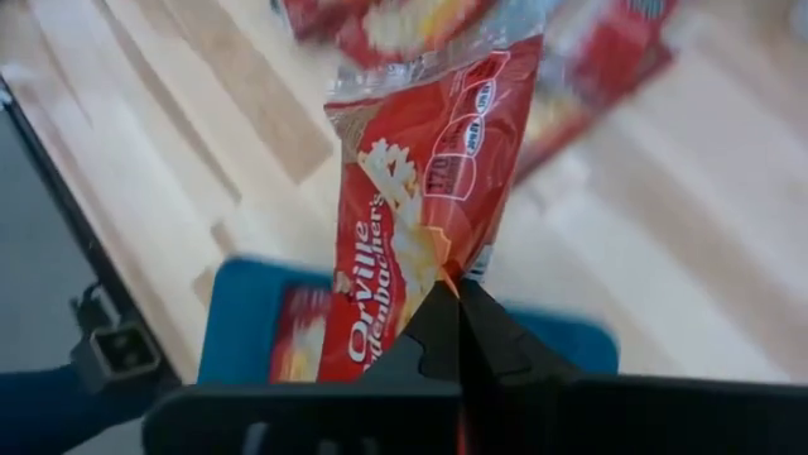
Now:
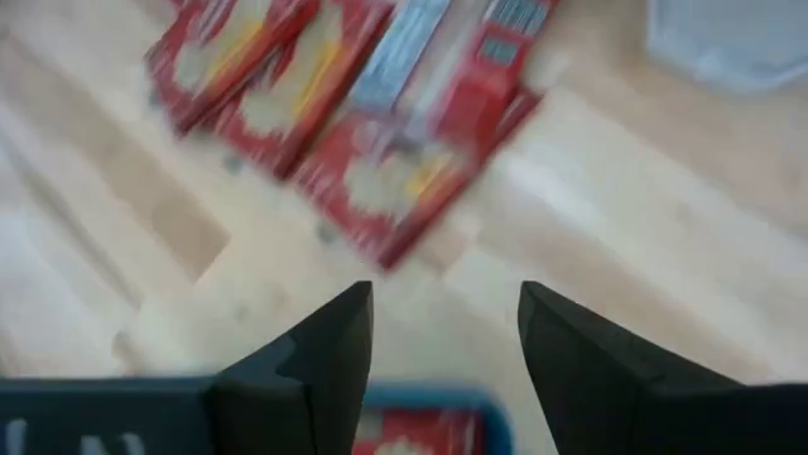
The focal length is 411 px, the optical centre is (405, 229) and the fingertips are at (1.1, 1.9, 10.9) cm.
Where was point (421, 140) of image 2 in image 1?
[553, 80]
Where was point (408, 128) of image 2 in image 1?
[543, 65]
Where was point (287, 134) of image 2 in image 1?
[411, 54]
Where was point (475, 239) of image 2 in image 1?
[583, 182]
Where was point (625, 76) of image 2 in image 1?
[763, 49]
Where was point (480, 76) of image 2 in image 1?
[625, 23]
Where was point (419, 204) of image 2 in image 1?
[539, 140]
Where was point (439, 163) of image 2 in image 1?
[565, 105]
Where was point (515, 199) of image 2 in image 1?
[629, 149]
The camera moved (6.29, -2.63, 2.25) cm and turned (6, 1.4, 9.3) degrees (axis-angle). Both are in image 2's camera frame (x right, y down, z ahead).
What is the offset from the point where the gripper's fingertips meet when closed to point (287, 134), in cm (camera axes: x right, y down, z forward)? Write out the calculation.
In image 1: (411, 54)
Lens distortion: small
Without the rotation = (411, 54) rotated by (-6, -1.4, -9.3) degrees = (377, 105)
Parallax in x = 377 − 287 = 90 px
Pixels from centre = 377 − 405 = -28 px
Depth = (focal length × move right − pixels from centre × move ahead) ÷ parallax = (411 × 6.29 − (-28) × 2.25) ÷ 90 = (2585.19 − (-63)) ÷ 90 = 2648.19 ÷ 90 = 29.4 cm
Right of the camera = (x − centre x) × depth ÷ focal length = (287 − 405) × 29.4 ÷ 411 = -8.4 cm
Down from the camera = (y − centre y) × depth ÷ focal length = (134 − 229) × 29.4 ÷ 411 = -6.8 cm
Offset = (right, down, depth) − fingertips = (-8.4, -6.8, 29.4) − (1.1, 1.9, 10.9) = (-9.5, -8.7, 18.5) cm
Between the fingers? no
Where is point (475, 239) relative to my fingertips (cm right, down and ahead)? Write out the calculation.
In image 1: (583, 182)
Lens distortion: small
Without the rotation = (583, 182) rotated by (-6, -1.4, -9.3) degrees = (563, 199)
Parallax in x = 563 − 475 = 88 px
Pixels from centre = 563 − 405 = 158 px
Depth = (focal length × move right − pixels from centre × move ahead) ÷ parallax = (411 × 6.29 − 158 × 2.25) ÷ 88 = (2585.19 − 355.5) ÷ 88 = 2229.69 ÷ 88 = 25.3 cm
Right of the camera = (x − centre x) × depth ÷ focal length = (475 − 405) × 25.3 ÷ 411 = 4.3 cm
Down from the camera = (y − centre y) × depth ÷ focal length = (239 − 229) × 25.3 ÷ 411 = 0.6 cm
Offset = (right, down, depth) − fingertips = (4.3, 0.6, 25.3) − (1.1, 1.9, 10.9) = (3.2, -1.3, 14.4) cm
Between the fingers? no
